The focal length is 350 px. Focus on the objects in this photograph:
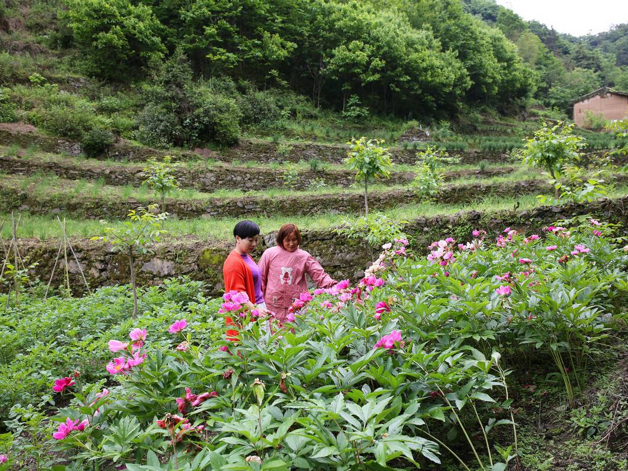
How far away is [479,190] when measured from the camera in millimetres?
9045

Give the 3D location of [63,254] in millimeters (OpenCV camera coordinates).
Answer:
(-4171, 326, 6013)

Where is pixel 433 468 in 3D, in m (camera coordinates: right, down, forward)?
(0.48, 0.95, 1.40)

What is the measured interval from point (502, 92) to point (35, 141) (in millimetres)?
30636

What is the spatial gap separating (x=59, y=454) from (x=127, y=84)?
2013 cm

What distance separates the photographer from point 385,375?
4.10ft

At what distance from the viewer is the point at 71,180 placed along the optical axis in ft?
32.2

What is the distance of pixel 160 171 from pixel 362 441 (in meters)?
7.67

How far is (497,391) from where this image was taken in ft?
5.98

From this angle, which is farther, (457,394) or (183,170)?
(183,170)

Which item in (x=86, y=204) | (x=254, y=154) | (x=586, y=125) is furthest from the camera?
(x=586, y=125)

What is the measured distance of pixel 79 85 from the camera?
16.4 meters

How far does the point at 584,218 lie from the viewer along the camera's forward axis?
3852 millimetres

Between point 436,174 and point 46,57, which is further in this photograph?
point 46,57

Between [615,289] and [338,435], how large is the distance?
239 cm

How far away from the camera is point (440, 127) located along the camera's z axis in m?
21.7

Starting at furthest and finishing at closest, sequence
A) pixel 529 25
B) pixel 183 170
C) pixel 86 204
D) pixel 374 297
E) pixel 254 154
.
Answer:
pixel 529 25 > pixel 254 154 > pixel 183 170 > pixel 86 204 > pixel 374 297

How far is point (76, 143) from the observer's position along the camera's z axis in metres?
11.9

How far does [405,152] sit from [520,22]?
4171 centimetres

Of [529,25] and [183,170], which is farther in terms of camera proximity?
[529,25]

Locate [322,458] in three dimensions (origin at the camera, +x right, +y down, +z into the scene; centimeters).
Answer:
(2, 62, 97)

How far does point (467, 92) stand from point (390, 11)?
831 centimetres

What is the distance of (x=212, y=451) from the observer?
35.8 inches
